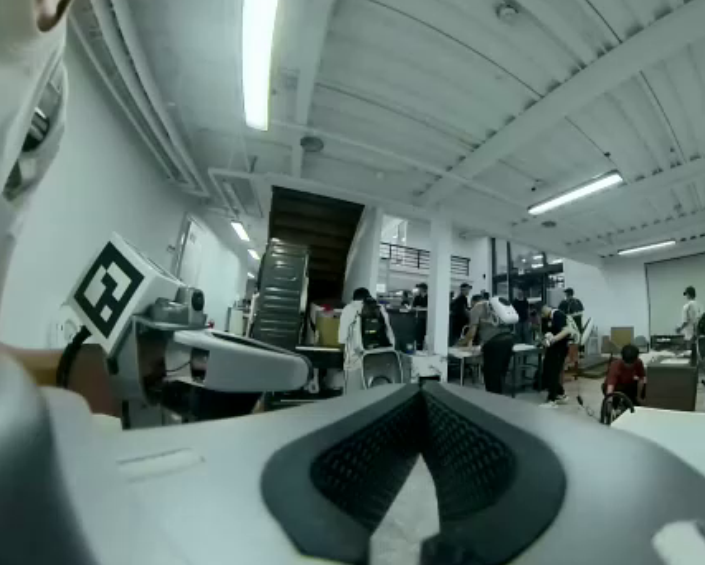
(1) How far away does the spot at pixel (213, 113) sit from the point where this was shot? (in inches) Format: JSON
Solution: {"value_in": 81.2}
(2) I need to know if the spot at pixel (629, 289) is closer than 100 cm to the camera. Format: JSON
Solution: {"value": false}
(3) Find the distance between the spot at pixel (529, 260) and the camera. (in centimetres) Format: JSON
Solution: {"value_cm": 429.3}
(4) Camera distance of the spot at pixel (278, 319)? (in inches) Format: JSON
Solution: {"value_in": 115.3}
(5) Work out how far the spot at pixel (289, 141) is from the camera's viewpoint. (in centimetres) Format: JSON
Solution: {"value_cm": 239.7}
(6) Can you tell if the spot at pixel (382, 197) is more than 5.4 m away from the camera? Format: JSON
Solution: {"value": false}
